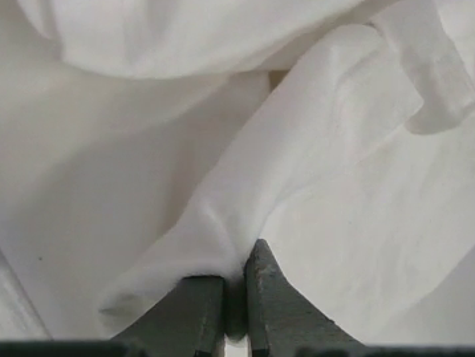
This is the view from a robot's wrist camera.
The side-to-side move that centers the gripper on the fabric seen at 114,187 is 3.9 cm to the left.
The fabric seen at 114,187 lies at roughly 16.3 cm from the camera.
